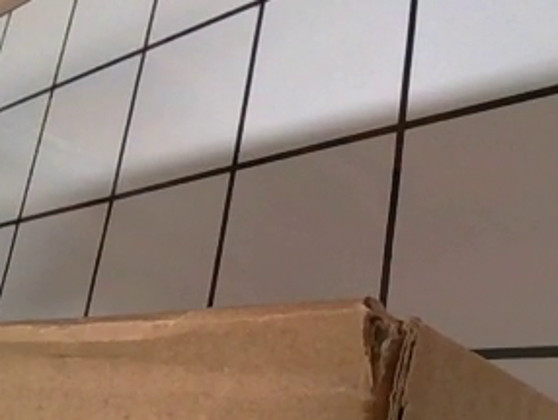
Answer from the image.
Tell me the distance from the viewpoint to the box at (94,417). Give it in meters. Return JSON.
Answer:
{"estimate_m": 0.132}
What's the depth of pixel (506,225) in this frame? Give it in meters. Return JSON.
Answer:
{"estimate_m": 0.276}
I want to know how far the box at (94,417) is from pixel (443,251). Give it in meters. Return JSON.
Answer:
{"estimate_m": 0.186}
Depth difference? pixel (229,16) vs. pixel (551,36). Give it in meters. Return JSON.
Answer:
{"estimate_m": 0.152}
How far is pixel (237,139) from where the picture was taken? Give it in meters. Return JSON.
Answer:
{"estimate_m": 0.400}
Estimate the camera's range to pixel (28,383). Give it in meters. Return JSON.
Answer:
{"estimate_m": 0.149}
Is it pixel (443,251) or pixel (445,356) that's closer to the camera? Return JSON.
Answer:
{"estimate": "pixel (445,356)"}
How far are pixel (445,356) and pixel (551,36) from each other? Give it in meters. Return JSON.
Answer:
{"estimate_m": 0.224}
